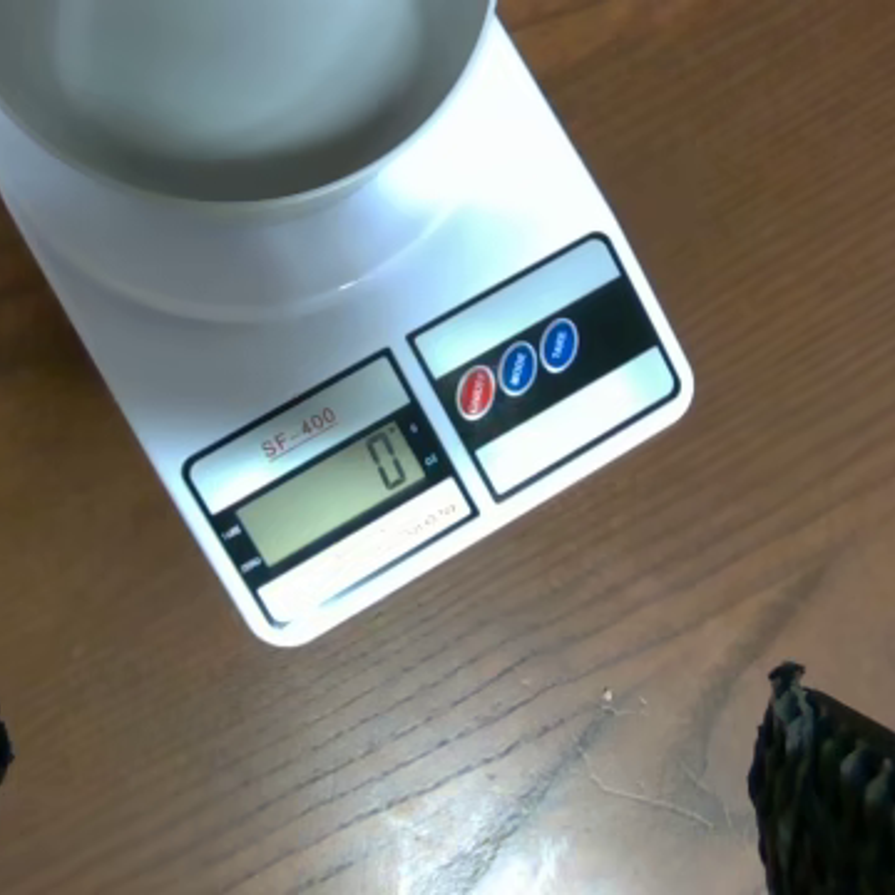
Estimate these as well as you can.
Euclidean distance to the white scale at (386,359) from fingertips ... 6 inches.
